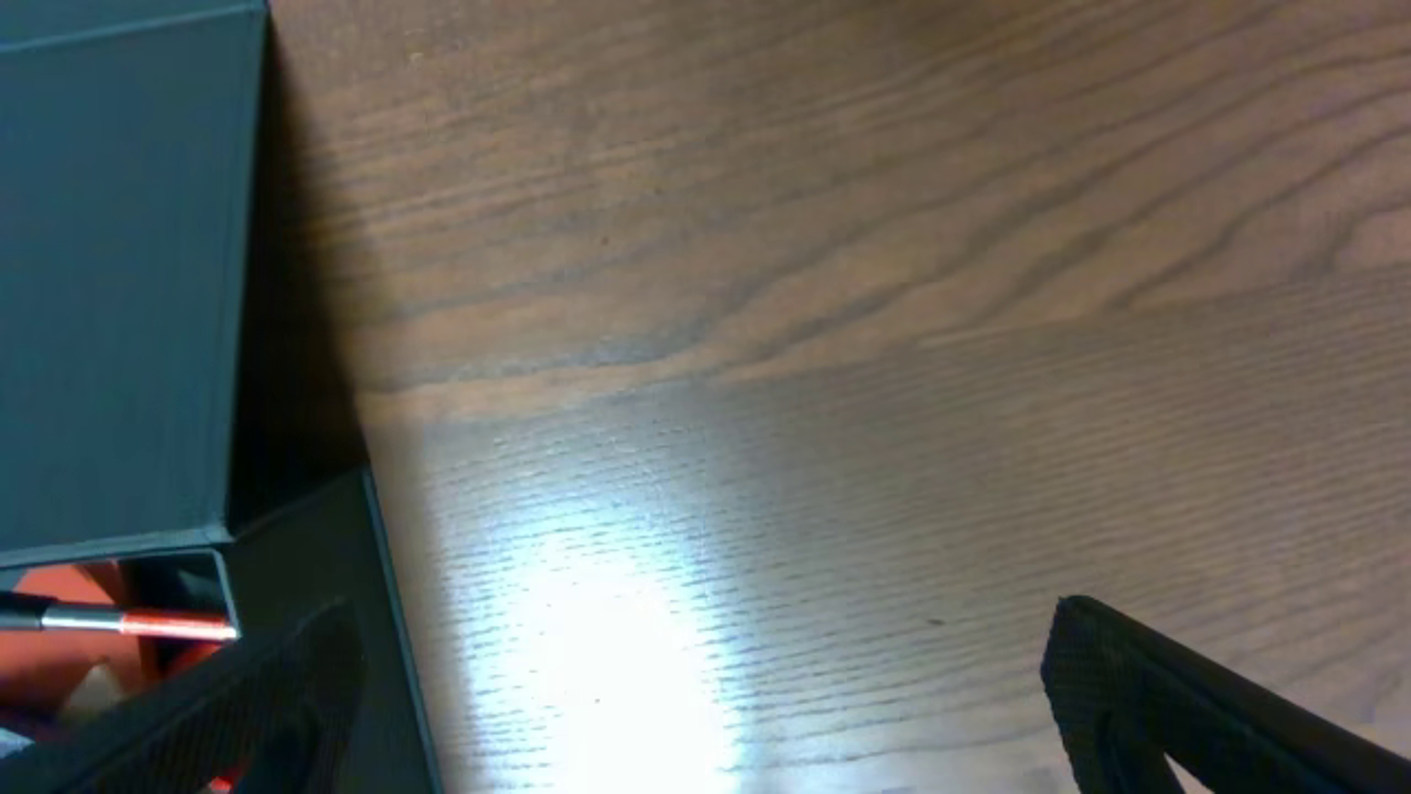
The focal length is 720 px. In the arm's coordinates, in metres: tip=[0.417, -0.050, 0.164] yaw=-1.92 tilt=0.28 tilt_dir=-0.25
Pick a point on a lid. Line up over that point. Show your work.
Lid: at (128, 73)
Spot straight below the gripper: (714, 418)
Error right in the image ≈ -0.205 m
Error up in the image ≈ 0.120 m
Image right, in the arm's axes = (cos(yaw), sin(yaw)) = (cos(-1.92), sin(-1.92)) = (-0.342, -0.940)
Image up, in the arm's axes = (-sin(yaw), cos(yaw)) = (0.940, -0.342)
Move = error right × image right + error up × image up = -0.205 × (-0.342, -0.940) + 0.120 × (0.940, -0.342) = (0.183, 0.152) m
New position = tip + move = (0.417, -0.050) + (0.183, 0.152) = (0.600, 0.102) m
Length of the move = √(0.183² + 0.152²) = 0.238 m
Lined up before moving (within 0.02 m)? 0.238 ≥ 0.02, so no
